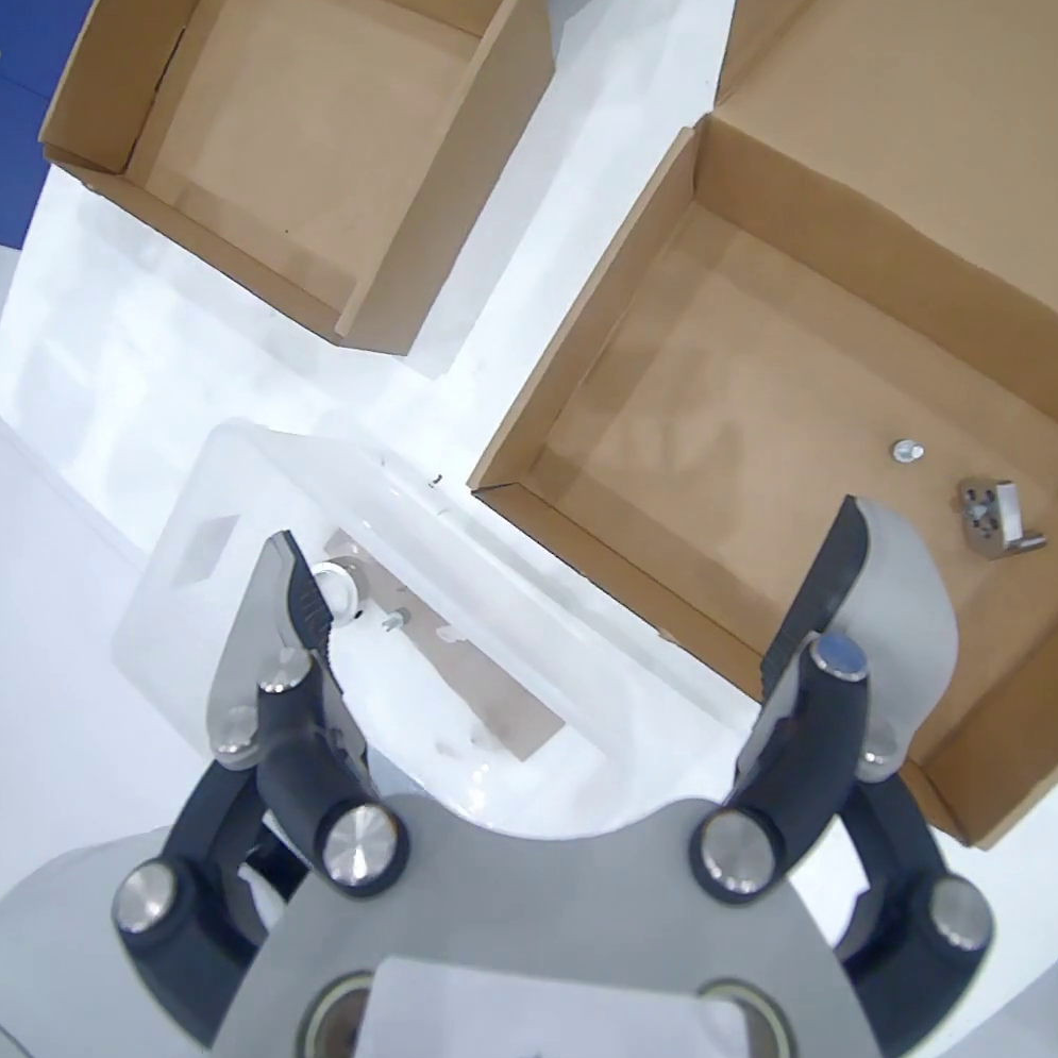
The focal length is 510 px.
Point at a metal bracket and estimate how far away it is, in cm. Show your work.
Position in the image: (994, 516)
Opposite edges: (991, 479), (1009, 555)
Size in pixels = √((1009 - 991)² + (555 - 479)²) = 78 px
Physical size ≈ 4.0 cm
Distance = focal length × physical size / size in pixels = 510 × 4.0 / 78 = 26.2 cm
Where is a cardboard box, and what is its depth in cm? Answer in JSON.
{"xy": [749, 371], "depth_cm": 29.9}
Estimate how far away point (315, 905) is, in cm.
5.3
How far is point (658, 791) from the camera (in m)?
0.34
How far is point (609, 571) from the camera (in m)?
0.29
